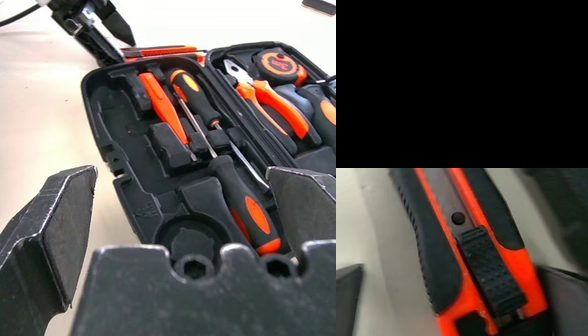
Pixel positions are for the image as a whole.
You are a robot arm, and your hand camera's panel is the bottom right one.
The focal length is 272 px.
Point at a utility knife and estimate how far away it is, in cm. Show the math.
Pixel: (464, 246)
Opposite edges: (419, 253), (513, 220)
Size in pixels = √((513 − 419)² + (253 − 220)²) = 100 px
Real size ≈ 3.5 cm
Distance = focal length × real size ÷ size in pixels = 272 × 3.5 ÷ 100 = 9.5 cm
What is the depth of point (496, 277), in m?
0.089
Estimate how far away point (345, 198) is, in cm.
11.1
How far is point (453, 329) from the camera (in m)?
0.087
